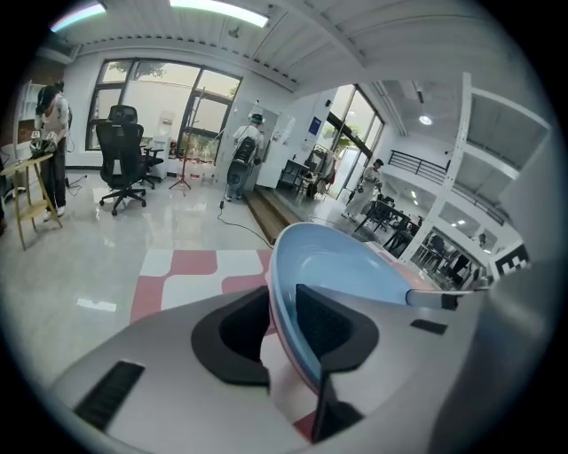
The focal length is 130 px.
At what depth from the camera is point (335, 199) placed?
18.291 feet

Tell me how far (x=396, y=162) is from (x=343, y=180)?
318.8 centimetres

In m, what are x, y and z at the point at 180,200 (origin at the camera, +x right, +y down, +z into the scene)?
(-1.566, -0.337, 1.756)

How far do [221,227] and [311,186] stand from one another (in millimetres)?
2822

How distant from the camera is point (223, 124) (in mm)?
2487

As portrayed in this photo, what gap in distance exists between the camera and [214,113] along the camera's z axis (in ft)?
7.448

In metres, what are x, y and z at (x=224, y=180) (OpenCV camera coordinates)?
(-1.201, -0.871, 2.558)

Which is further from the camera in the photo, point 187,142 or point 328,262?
point 187,142

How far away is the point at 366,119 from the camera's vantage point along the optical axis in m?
4.130

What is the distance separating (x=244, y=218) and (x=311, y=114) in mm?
3246

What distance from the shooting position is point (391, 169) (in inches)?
207.63

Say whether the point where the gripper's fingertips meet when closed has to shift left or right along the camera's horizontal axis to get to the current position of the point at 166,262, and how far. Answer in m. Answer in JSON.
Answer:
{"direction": "left", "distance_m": 0.165}

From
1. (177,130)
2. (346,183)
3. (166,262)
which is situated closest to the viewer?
(166,262)

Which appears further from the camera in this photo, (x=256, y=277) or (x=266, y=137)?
(x=266, y=137)

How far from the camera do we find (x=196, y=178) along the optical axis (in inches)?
89.84

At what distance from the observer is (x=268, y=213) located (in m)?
2.157

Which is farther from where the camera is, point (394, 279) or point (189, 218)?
point (189, 218)

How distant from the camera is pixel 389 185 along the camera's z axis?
221.06 inches

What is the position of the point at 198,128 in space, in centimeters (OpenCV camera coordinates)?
(-183.9, -207.2, 227.5)

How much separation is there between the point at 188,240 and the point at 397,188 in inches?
314.59

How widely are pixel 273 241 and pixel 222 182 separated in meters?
1.836

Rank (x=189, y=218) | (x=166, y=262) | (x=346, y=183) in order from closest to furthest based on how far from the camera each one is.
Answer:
(x=166, y=262) < (x=189, y=218) < (x=346, y=183)

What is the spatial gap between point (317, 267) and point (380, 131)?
7.677 m

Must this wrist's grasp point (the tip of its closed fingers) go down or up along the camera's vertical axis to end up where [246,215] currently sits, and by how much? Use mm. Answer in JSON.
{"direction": "up", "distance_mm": 176}

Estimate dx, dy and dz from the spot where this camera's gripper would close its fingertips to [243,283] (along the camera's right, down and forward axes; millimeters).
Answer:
(-60, 27, 55)

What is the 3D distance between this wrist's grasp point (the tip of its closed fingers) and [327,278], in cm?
6.6

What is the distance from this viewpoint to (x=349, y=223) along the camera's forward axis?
2904 millimetres
